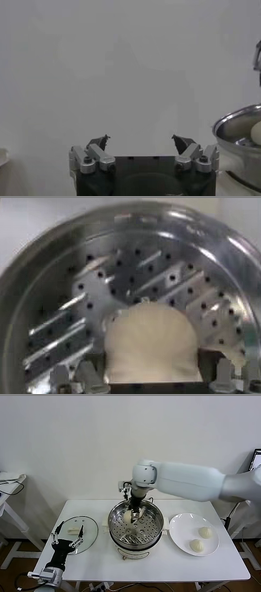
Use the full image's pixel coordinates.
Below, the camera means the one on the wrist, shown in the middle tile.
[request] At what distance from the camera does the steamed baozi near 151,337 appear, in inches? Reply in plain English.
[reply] The camera is separated from the steamed baozi near 151,337 by 9.2 inches.
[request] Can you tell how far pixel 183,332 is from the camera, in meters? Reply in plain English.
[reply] From the viewpoint of this photo, pixel 183,332 is 0.236 meters away.
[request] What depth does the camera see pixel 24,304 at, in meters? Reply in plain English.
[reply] From the lens, pixel 24,304 is about 0.316 meters away.
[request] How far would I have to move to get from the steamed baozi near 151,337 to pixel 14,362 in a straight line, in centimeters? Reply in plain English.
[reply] A string stretched from the steamed baozi near 151,337 to pixel 14,362 would measure 16.4 centimeters.
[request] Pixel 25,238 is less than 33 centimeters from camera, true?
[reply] nope
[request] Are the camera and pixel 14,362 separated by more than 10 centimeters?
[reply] yep
